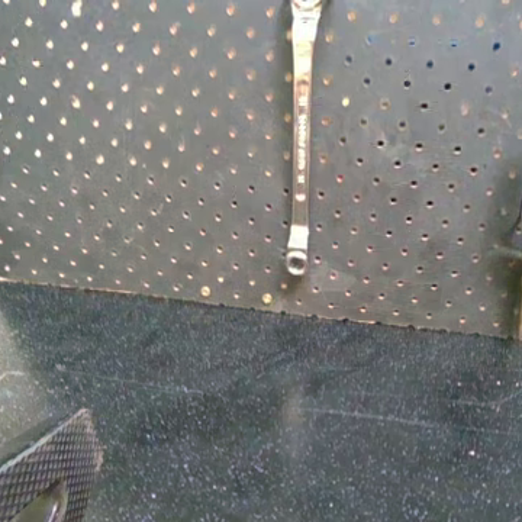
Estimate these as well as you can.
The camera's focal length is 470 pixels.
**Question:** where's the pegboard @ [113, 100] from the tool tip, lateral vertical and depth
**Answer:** left by 159 mm, up by 28 mm and forward by 270 mm

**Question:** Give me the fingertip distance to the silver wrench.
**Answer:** ~250 mm

